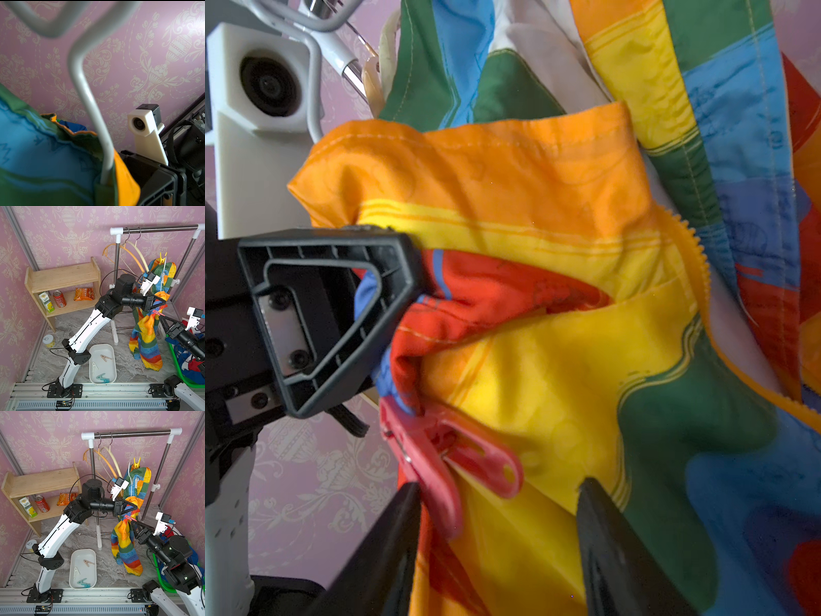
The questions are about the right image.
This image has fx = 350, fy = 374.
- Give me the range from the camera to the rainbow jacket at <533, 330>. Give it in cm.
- 10.1 centimeters.
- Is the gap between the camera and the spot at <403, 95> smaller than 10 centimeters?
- No.
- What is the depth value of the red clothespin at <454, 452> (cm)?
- 9.8 centimeters.
